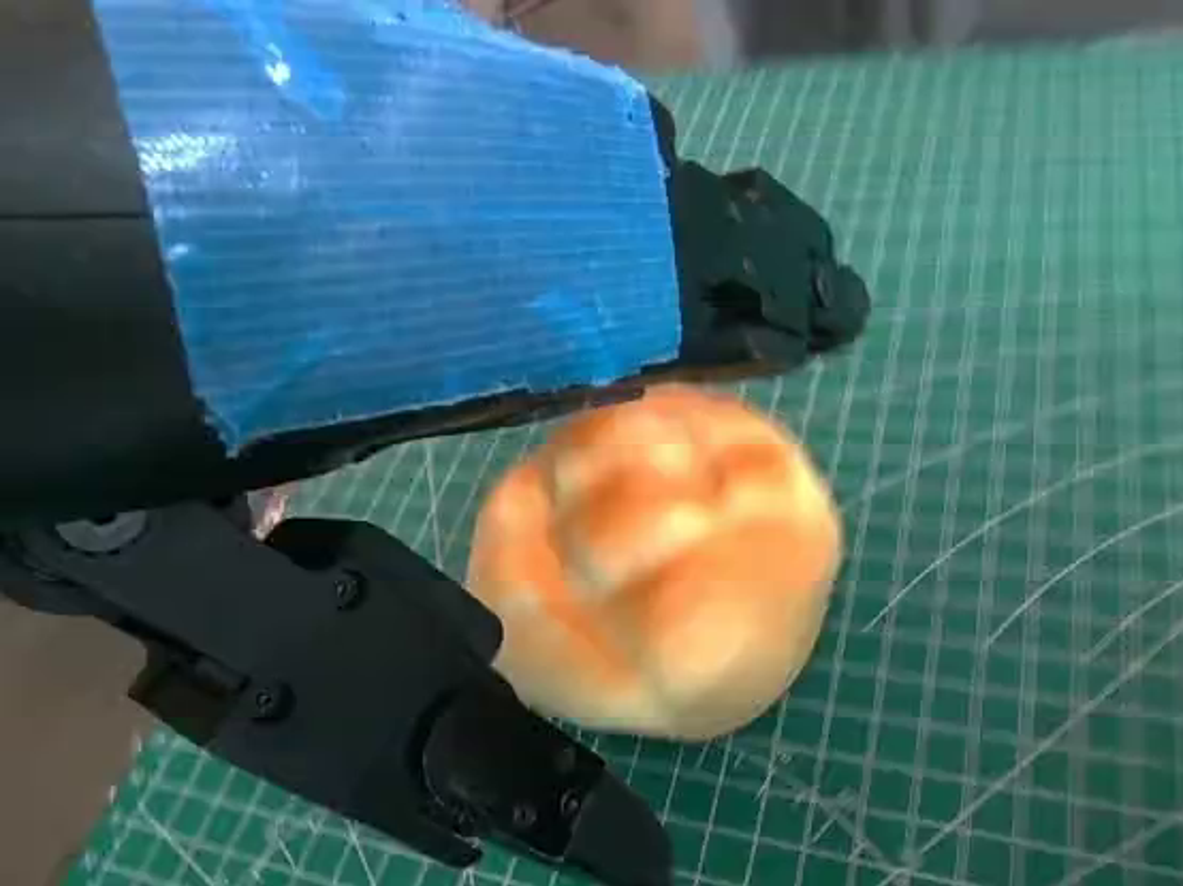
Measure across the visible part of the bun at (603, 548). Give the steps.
True span: about 6.9 cm
Edges: (478, 522), (829, 597)
Span in pixels = sqrt((829 - 478)^2 + (597 - 522)^2) = 359 px
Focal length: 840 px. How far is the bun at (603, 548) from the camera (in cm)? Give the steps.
Distance from the camera = focal length * true span / span in pixels = 840 * 6.9 / 359 = 16.1 cm
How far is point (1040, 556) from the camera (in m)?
0.180
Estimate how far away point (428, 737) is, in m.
0.088
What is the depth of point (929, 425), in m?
0.205
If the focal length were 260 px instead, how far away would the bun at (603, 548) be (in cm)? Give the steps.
Distance from the camera = focal length * true span / span in pixels = 260 * 6.9 / 359 = 5.0 cm
